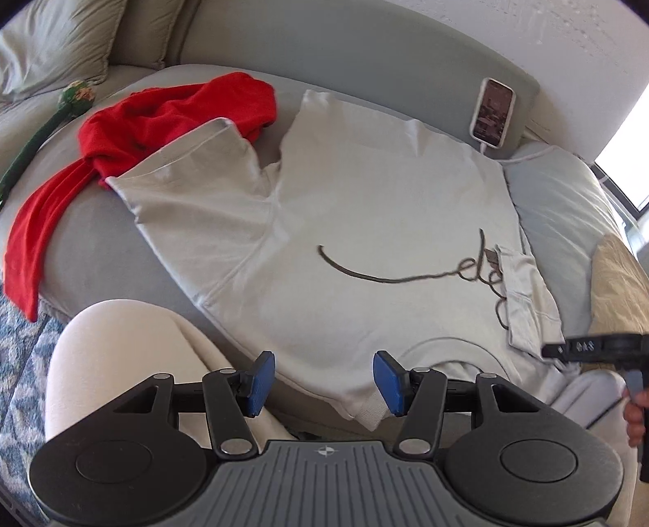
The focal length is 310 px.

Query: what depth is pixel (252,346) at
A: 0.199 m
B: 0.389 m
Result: A
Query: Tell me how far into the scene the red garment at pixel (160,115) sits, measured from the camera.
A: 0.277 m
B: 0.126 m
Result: A
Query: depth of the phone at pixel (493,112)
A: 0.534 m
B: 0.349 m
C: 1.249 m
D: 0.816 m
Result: A
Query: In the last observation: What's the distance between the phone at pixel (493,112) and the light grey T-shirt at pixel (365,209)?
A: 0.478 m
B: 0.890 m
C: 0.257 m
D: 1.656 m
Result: A
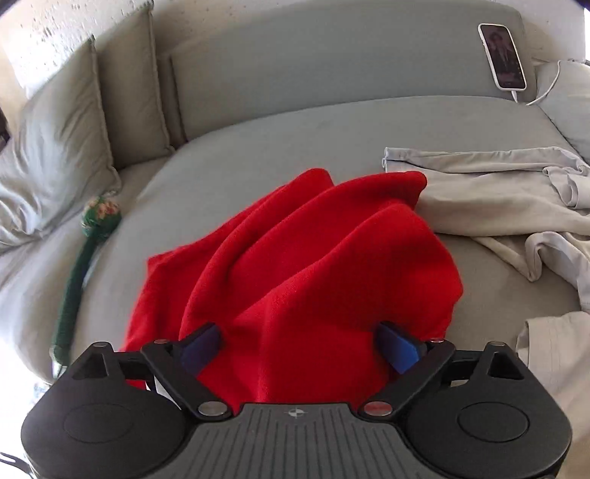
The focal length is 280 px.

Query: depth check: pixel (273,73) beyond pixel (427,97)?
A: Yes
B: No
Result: A
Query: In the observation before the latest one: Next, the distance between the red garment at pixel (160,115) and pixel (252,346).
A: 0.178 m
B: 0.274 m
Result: B
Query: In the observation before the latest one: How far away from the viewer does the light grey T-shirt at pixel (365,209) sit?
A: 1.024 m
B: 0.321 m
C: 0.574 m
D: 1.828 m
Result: B
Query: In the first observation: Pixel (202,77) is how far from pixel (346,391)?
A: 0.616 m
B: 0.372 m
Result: A
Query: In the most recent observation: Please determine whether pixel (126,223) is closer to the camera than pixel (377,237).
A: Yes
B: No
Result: B
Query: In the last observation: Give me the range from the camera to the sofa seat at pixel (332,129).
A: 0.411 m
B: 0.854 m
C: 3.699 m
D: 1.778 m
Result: A
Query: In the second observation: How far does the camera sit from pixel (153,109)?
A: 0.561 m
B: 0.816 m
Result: A
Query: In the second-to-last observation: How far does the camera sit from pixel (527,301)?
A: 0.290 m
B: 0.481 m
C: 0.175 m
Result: A
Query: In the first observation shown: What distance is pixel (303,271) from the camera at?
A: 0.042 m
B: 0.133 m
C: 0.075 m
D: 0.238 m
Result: D
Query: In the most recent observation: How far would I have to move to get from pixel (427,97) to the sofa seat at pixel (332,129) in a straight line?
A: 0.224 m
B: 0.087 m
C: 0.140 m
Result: A
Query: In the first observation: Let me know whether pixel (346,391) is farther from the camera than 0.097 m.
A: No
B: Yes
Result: B
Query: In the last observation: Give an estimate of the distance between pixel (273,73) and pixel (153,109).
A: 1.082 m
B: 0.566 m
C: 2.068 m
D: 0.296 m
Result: D
